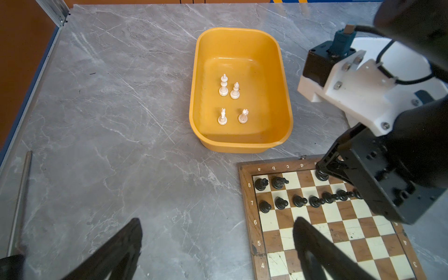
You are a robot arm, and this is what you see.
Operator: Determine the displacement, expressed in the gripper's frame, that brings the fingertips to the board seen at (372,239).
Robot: It's 232 mm right, 146 mm down and 82 mm forward.
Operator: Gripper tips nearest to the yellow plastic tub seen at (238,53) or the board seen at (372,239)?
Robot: The board — that one's closer.
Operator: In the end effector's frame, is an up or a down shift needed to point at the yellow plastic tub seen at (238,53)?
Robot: Move up.
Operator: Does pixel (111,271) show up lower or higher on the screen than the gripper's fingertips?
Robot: Pixel (111,271) is lower in the picture.
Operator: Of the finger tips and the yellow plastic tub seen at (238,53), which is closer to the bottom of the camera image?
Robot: The finger tips are closer to the bottom edge than the yellow plastic tub seen at (238,53).
